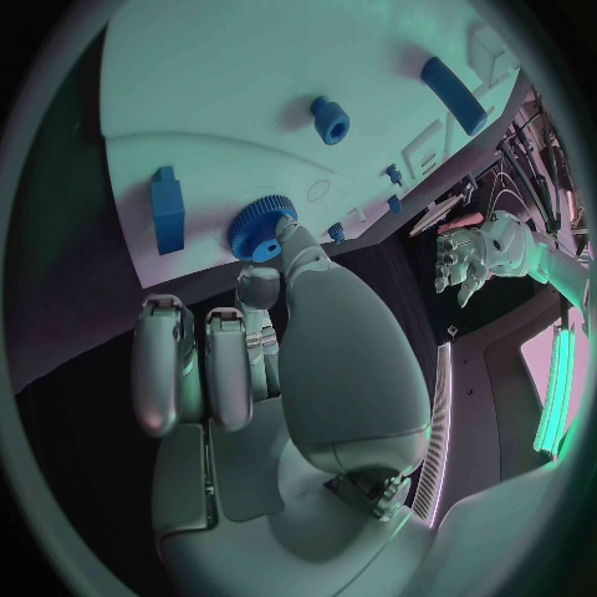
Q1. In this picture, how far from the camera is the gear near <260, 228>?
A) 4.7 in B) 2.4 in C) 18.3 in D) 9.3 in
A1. A

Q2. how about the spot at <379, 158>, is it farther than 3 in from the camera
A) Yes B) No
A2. A

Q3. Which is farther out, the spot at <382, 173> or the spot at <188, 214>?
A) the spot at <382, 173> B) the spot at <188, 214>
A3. A

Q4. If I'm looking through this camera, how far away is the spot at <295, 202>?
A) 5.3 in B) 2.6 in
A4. A

